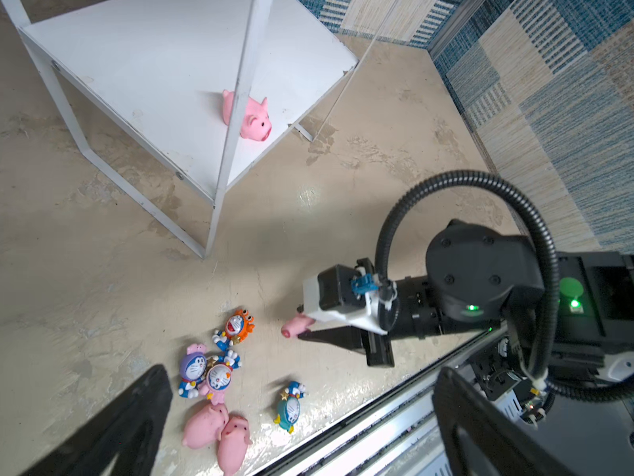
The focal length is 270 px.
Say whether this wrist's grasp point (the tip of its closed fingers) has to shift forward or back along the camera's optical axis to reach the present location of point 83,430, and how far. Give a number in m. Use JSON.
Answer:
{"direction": "back", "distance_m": 0.031}

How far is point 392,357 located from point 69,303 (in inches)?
14.03

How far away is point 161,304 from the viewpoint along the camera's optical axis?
32.1 cm

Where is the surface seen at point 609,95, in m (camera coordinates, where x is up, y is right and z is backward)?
(0.274, 0.601, -0.570)

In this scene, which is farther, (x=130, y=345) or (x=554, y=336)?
(x=130, y=345)

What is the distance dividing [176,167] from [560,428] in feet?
2.493

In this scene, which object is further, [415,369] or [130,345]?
[415,369]

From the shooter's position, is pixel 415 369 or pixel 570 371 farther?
pixel 415 369

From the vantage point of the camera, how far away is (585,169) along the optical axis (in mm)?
623

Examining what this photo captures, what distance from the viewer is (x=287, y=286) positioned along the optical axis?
0.396 meters

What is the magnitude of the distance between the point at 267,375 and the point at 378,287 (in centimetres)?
21.6

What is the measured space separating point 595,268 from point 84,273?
49.6 cm

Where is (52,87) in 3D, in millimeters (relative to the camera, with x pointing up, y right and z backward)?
(138, -261, -246)

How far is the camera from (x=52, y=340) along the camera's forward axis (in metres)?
0.270

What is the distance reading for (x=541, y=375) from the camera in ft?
0.713

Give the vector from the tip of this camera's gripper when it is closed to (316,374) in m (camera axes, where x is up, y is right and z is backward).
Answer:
(-0.127, 0.003, -0.279)

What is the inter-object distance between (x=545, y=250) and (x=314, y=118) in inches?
17.55

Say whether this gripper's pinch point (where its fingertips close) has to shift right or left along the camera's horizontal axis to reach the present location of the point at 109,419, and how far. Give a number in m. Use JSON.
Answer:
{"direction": "left", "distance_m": 0.049}

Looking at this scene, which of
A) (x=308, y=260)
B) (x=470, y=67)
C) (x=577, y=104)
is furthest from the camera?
(x=470, y=67)

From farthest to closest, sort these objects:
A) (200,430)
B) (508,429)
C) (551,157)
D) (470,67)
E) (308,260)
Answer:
(470,67) > (551,157) > (308,260) > (200,430) > (508,429)

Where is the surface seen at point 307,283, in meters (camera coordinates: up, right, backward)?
(-0.037, -0.009, -0.238)

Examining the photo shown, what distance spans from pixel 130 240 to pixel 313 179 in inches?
11.49

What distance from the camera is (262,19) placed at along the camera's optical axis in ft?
0.332

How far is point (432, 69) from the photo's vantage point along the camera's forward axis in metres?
0.793

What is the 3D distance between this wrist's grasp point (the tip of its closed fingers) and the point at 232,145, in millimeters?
133

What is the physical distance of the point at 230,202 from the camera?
0.400 metres

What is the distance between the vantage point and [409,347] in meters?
0.452
